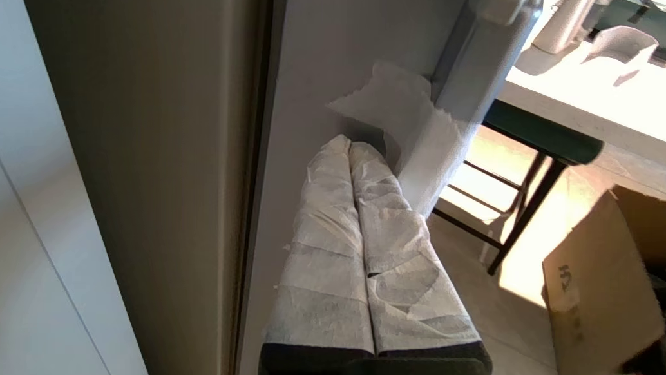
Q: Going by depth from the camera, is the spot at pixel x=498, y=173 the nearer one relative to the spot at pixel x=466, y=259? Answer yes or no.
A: No
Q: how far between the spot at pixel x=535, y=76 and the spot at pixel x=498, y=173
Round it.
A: Approximately 108 cm
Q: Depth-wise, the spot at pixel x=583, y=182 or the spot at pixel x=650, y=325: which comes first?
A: The spot at pixel x=650, y=325
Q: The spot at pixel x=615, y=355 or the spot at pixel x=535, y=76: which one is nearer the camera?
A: The spot at pixel x=535, y=76
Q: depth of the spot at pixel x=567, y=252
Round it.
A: Approximately 139 cm
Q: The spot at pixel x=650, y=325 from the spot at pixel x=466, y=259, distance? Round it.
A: Approximately 57 cm
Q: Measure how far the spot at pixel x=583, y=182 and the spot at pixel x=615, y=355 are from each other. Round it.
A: Approximately 99 cm
